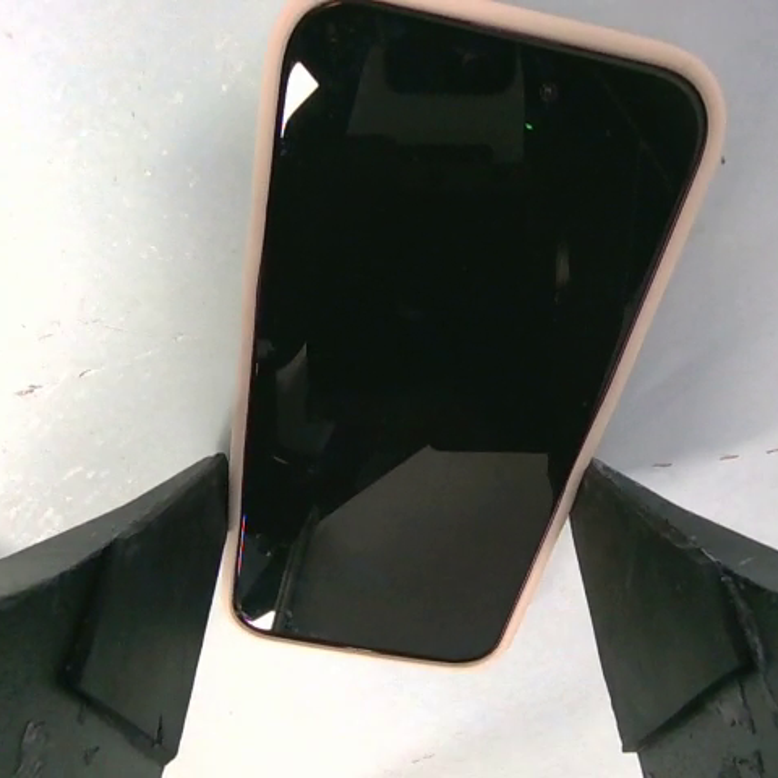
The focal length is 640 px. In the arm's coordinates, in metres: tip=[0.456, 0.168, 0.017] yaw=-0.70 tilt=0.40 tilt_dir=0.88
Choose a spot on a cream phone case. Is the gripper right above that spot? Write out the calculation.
Cream phone case: pixel (647, 52)
Spot straight below the gripper: (399, 464)
Gap right in the picture: about 0.041 m
Gap up in the picture: about 0.086 m
Picture right, in the arm's axes = (cos(yaw), sin(yaw)) = (cos(-0.70), sin(-0.70)) = (0.765, -0.644)
Picture up, in the arm's axes = (-sin(yaw), cos(yaw)) = (0.644, 0.765)
Move = gap right * picture right + gap up * picture up = 0.041 * (0.765, -0.644) + 0.086 * (0.644, 0.765) = (0.087, 0.039) m
Goal = tip + move = (0.456, 0.168) + (0.087, 0.039) = (0.543, 0.207) m
Distance to move = sqrt(0.087^2 + 0.039^2) = 0.095 m
Lined up (within 0.02 m)? 0.095 >= 0.02, so no
